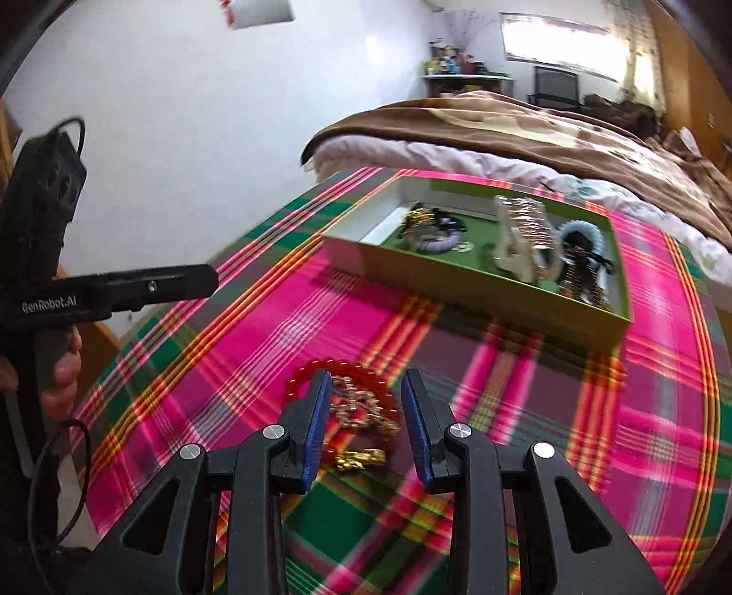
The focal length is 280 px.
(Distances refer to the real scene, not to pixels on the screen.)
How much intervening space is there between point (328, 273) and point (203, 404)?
15.3 centimetres

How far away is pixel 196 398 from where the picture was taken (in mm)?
176

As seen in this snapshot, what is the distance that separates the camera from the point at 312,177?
1529 mm

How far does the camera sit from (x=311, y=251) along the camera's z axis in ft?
0.93

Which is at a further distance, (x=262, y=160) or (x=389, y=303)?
(x=262, y=160)

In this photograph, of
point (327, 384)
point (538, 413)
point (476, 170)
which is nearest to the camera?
point (327, 384)

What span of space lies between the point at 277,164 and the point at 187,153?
1.690ft

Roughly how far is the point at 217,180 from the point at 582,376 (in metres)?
1.44

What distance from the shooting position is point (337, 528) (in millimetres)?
107

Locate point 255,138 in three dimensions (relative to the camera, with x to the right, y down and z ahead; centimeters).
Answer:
(-55.0, -85.3, 116.0)

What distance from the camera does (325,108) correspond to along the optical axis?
1374 millimetres

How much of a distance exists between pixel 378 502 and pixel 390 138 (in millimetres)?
796

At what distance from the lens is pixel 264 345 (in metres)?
0.20

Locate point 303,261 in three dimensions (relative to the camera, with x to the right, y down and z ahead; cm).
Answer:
(-6.0, -4.5, 27.2)

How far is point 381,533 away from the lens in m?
0.10

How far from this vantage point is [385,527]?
105 mm

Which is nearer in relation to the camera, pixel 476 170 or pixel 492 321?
pixel 492 321
